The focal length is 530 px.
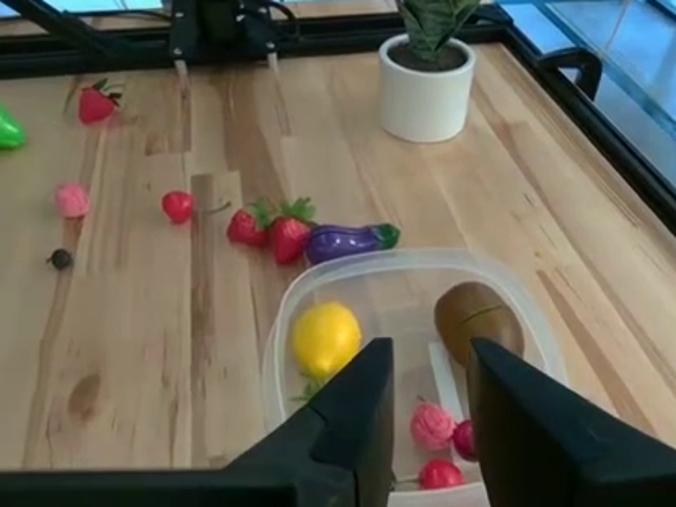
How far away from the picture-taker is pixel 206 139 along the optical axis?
555 millimetres

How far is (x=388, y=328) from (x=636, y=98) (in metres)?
2.763

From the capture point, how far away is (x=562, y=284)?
0.406 metres

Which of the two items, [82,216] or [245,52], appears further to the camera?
[245,52]

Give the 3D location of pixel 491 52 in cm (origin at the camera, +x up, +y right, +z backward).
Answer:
(26.8, 20.6, -69.9)

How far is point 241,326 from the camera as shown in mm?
383

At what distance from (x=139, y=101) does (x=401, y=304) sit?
395mm

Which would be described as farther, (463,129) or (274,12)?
(274,12)

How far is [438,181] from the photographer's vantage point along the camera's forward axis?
50.1 centimetres

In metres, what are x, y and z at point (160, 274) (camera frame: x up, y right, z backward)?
(-0.017, -0.135, -0.421)

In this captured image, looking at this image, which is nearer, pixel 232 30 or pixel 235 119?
pixel 235 119

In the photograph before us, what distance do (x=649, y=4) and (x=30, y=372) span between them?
4.281m

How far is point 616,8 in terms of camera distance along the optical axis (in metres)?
3.364

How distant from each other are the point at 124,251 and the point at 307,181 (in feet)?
0.552

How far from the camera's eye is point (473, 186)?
0.497 metres

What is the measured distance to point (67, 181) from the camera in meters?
0.507

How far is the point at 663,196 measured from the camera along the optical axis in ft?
1.508

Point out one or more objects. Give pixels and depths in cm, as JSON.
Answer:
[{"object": "purple vegetable", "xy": [351, 240], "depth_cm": 41.0}, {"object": "brown kiwi", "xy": [478, 320], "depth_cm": 32.3}, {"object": "yellow lemon", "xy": [324, 336], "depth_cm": 33.4}, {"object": "dark berry", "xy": [62, 260], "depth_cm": 42.4}]
